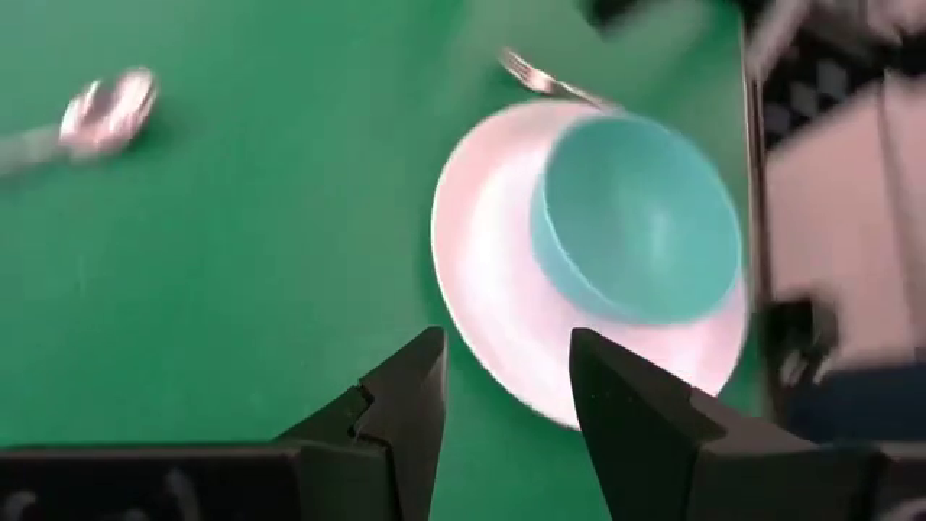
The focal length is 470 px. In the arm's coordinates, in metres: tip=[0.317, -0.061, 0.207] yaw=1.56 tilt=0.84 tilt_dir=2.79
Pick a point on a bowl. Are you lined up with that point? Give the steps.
Bowl: pixel (634, 225)
Going straight down, the gripper lands at: (365, 430)
Error right in the image ≈ 0.197 m
Error up in the image ≈ 0.162 m
Image right, in the arm's axes = (cos(yaw), sin(yaw)) = (cos(1.56), sin(1.56)) = (0.011, 1.000)
Image up, in the arm's axes = (-sin(yaw), cos(yaw)) = (-1.000, 0.011)
Move = error right * image right + error up * image up = 0.197 * (0.011, 1.000) + 0.162 * (-1.000, 0.011) = (-0.160, 0.199) m
Target = tip + move = (0.317, -0.061) + (-0.160, 0.199) = (0.157, 0.138) m
Length of the move = sqrt((-0.160)^2 + 0.199^2) = 0.255 m
Lined up (within 0.02 m)? 0.255 >= 0.02, so no
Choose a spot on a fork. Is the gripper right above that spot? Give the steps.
Fork: pixel (531, 77)
Going straight down, the gripper lands at: (365, 430)
Error right in the image ≈ 0.123 m
Error up in the image ≈ 0.316 m
Image right, in the arm's axes = (cos(yaw), sin(yaw)) = (cos(1.56), sin(1.56)) = (0.011, 1.000)
Image up, in the arm's axes = (-sin(yaw), cos(yaw)) = (-1.000, 0.011)
Move = error right * image right + error up * image up = 0.123 * (0.011, 1.000) + 0.316 * (-1.000, 0.011) = (-0.315, 0.126) m
Target = tip + move = (0.317, -0.061) + (-0.315, 0.126) = (0.002, 0.065) m
Length of the move = sqrt((-0.315)^2 + 0.126^2) = 0.339 m
Lined up (within 0.02 m)? 0.339 >= 0.02, so no
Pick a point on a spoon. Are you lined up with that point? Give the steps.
Spoon: pixel (107, 110)
Going straight down, the gripper lands at: (365, 430)
Error right in the image ≈ -0.189 m
Error up in the image ≈ 0.193 m
Image right, in the arm's axes = (cos(yaw), sin(yaw)) = (cos(1.56), sin(1.56)) = (0.011, 1.000)
Image up, in the arm's axes = (-sin(yaw), cos(yaw)) = (-1.000, 0.011)
Move = error right * image right + error up * image up = -0.189 * (0.011, 1.000) + 0.193 * (-1.000, 0.011) = (-0.195, -0.187) m
Target = tip + move = (0.317, -0.061) + (-0.195, -0.187) = (0.122, -0.248) m
Length of the move = sqrt((-0.195)^2 + (-0.187)^2) = 0.270 m
Lined up (within 0.02 m)? 0.270 >= 0.02, so no
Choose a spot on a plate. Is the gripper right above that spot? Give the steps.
Plate: pixel (512, 316)
Going straight down, the gripper lands at: (365, 430)
Error right in the image ≈ 0.096 m
Error up in the image ≈ 0.080 m
Image right, in the arm's axes = (cos(yaw), sin(yaw)) = (cos(1.56), sin(1.56)) = (0.011, 1.000)
Image up, in the arm's axes = (-sin(yaw), cos(yaw)) = (-1.000, 0.011)
Move = error right * image right + error up * image up = 0.096 * (0.011, 1.000) + 0.080 * (-1.000, 0.011) = (-0.079, 0.097) m
Target = tip + move = (0.317, -0.061) + (-0.079, 0.097) = (0.238, 0.036) m
Length of the move = sqrt((-0.079)^2 + 0.097^2) = 0.125 m
Lined up (within 0.02 m)? 0.125 >= 0.02, so no
